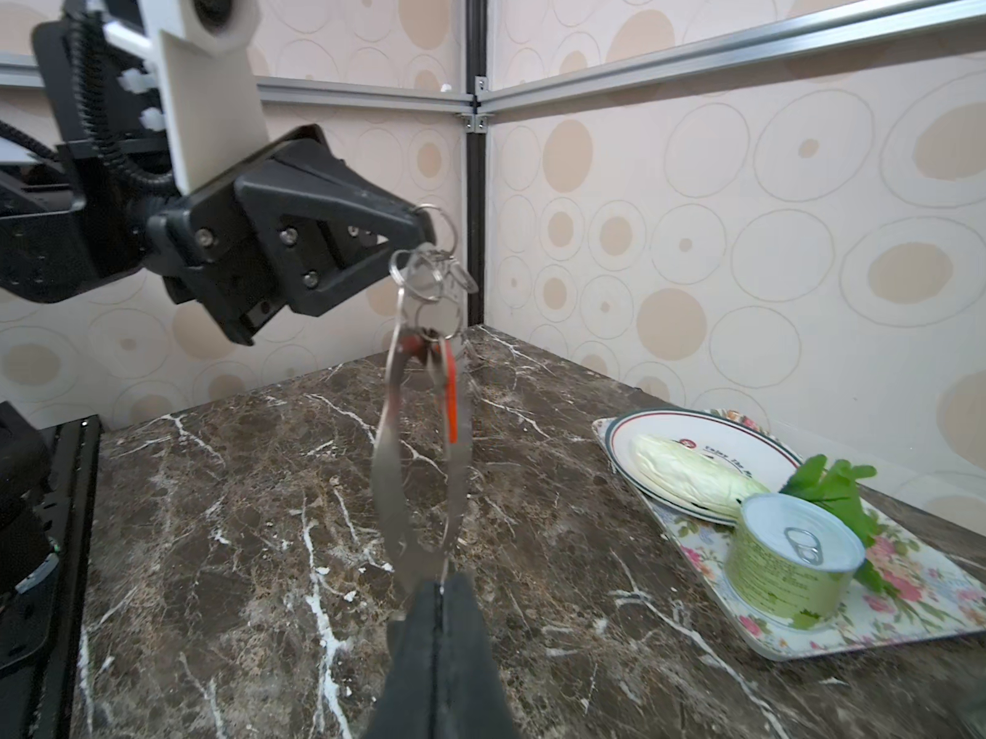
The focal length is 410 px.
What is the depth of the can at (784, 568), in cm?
31.7
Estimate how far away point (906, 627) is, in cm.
31.3
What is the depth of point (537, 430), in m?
0.564
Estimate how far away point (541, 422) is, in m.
0.584
